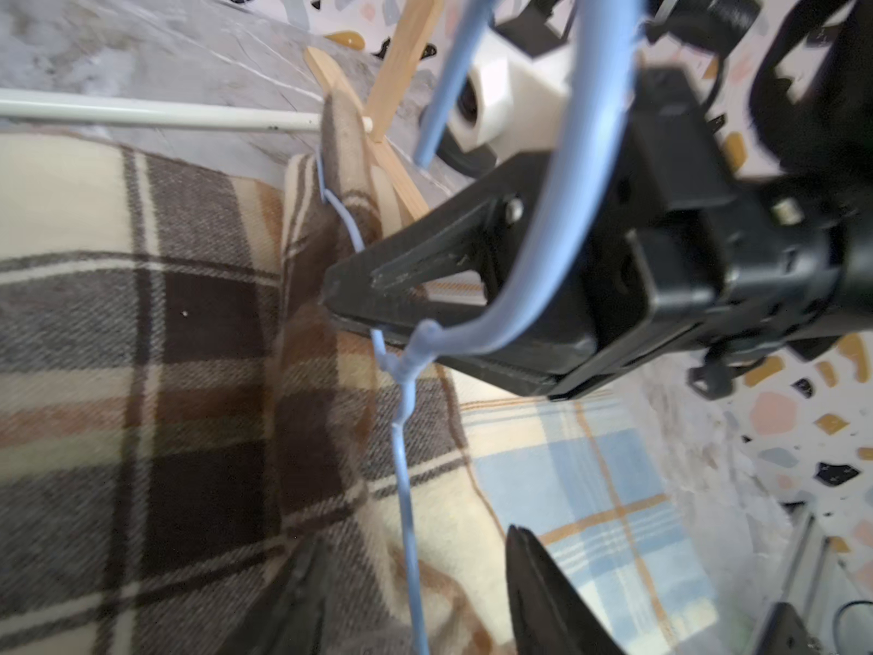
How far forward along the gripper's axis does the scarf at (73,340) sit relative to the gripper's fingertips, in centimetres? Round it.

~7 cm

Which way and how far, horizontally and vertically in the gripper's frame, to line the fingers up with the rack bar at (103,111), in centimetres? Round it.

20 cm left / 10 cm up

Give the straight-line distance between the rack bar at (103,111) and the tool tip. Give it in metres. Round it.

~0.30 m

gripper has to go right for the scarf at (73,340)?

No

